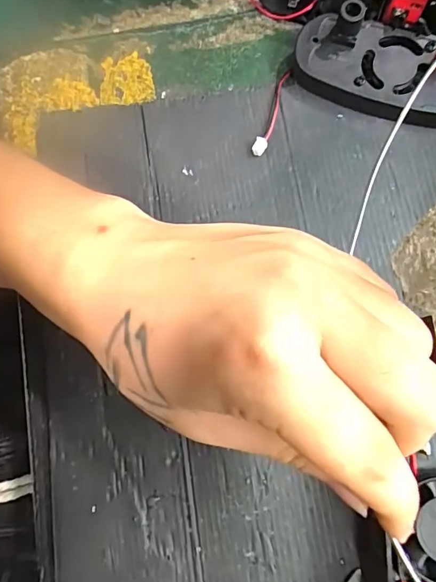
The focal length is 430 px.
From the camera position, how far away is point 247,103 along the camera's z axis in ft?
0.825

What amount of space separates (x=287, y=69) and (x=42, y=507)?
0.279m

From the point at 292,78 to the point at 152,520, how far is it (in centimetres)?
25.6

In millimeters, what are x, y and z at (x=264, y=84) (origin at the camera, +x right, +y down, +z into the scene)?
(29, -128, 255)

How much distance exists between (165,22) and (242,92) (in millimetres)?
76

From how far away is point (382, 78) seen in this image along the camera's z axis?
9.20 inches

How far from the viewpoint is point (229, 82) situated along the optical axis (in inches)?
10.20

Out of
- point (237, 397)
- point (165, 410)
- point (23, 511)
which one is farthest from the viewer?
point (23, 511)

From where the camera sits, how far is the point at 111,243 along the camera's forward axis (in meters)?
0.156

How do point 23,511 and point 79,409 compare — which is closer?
point 79,409

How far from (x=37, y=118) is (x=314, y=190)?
0.173 meters

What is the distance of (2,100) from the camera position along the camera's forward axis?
263mm

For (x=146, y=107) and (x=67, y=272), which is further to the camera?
(x=146, y=107)

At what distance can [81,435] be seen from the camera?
222mm

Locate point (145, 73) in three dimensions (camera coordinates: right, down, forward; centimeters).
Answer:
(-4.6, -13.8, 26.3)

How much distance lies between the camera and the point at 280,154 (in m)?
0.247

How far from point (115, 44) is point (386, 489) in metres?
0.283

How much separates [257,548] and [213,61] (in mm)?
275

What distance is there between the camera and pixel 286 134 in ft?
0.819

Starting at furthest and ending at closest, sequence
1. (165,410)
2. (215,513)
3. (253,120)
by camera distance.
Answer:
1. (253,120)
2. (215,513)
3. (165,410)

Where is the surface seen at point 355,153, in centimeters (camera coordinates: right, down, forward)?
(8.1, -8.1, 24.2)

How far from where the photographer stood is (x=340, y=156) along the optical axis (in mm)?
244

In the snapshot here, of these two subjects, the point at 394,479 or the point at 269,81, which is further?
the point at 269,81
